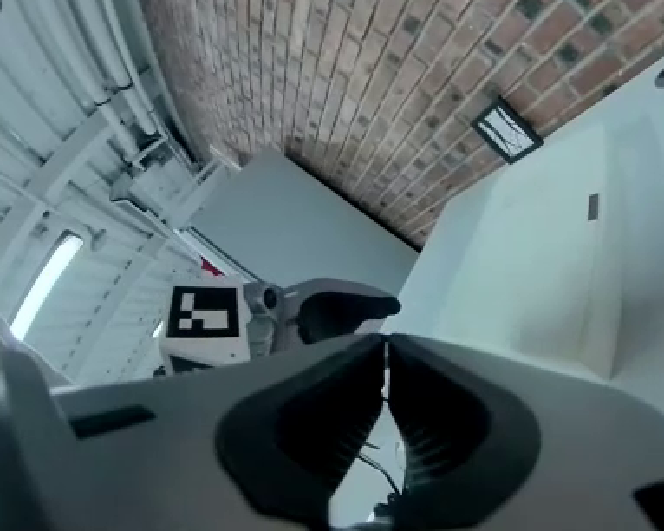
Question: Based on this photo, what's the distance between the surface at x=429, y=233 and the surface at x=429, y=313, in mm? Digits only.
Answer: 654

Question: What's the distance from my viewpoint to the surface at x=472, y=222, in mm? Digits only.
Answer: 592

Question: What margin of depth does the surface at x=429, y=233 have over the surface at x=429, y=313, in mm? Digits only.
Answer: 562

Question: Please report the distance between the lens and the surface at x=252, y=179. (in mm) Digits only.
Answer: 1107

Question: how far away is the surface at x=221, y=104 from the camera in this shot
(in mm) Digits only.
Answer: 1244

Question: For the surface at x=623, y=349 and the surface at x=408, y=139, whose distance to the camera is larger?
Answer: surface at x=408, y=139

